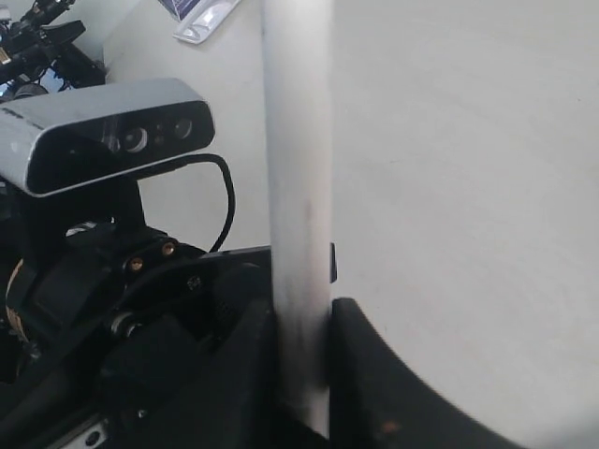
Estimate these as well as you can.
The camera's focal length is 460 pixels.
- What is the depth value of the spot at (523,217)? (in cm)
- about 30.3 cm
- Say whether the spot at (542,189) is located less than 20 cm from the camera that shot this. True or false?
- false
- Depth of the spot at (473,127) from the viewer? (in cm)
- about 37.6 cm
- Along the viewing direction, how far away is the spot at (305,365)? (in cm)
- about 10.0 cm
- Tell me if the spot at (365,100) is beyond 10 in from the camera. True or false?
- true
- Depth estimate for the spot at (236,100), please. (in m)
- about 0.695 m
